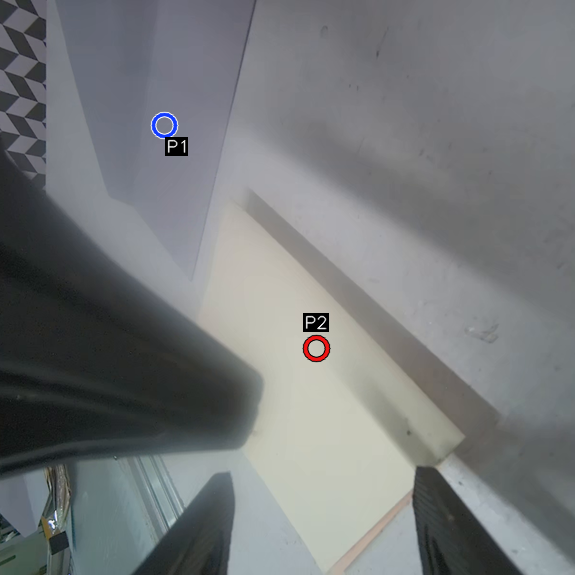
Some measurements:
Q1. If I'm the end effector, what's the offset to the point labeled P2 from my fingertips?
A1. Right by 0.7 cm; up by 0.8 cm; forward by 4.9 cm

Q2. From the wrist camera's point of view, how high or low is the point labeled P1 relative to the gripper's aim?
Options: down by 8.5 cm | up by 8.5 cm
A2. up by 8.5 cm

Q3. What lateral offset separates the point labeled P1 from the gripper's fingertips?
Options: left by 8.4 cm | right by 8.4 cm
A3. left by 8.4 cm

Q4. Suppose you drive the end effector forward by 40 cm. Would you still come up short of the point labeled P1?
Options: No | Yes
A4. No

